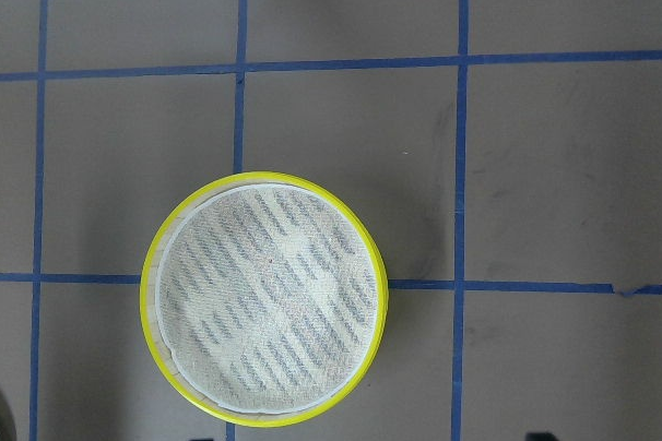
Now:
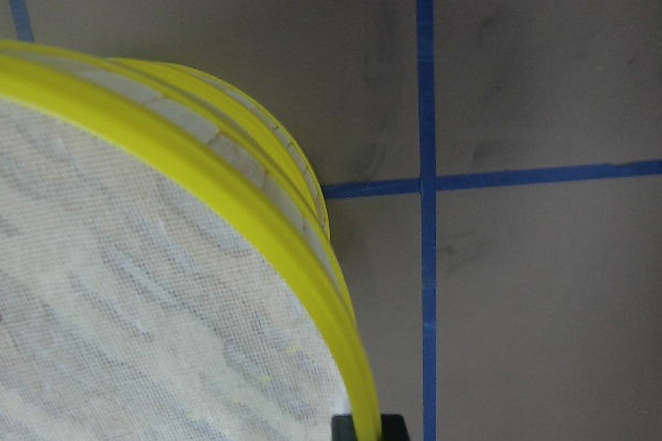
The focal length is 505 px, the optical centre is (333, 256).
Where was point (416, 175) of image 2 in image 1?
[452, 278]
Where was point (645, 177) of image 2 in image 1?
[599, 294]
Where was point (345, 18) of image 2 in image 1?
[415, 187]
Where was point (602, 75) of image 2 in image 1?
[566, 230]
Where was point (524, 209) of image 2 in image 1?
[521, 307]
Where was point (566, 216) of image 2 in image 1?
[549, 315]
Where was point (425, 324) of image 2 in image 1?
[454, 382]
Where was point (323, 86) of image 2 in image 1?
[399, 222]
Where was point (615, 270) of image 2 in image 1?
[585, 356]
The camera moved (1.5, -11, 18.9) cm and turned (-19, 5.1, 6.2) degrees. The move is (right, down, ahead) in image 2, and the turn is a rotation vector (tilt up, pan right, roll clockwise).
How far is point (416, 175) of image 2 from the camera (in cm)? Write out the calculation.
In image 1: (452, 278)
Lens distortion: small
With the camera's turn undone = (452, 278) rotated by (19, -5.1, -6.2) degrees = (402, 96)
Disparity in y = 96 − 175 = -79 px
Pixels from centre = 96 − 256 = -160 px
Depth = (focal length × move down − pixels from centre × move ahead) ÷ disparity = (505 × (-11) − (-160) × 18.9) ÷ (-79) = (-5555 − (-3024)) ÷ (-79) = -2531 ÷ (-79) = 32.0 cm
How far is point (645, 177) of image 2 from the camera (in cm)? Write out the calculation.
In image 1: (599, 294)
Lens distortion: small
With the camera's turn undone = (599, 294) rotated by (19, -5.1, -6.2) degrees = (546, 99)
Disparity in x = 546 − 645 = -99 px
Pixels from centre = 546 − 333 = 213 px
Depth = (focal length × move right − pixels from centre × move ahead) ÷ disparity = (505 × 1.5 − 213 × 18.9) ÷ (-99) = (757.5 − 4025.7) ÷ (-99) = -3268.2 ÷ (-99) = 33.0 cm
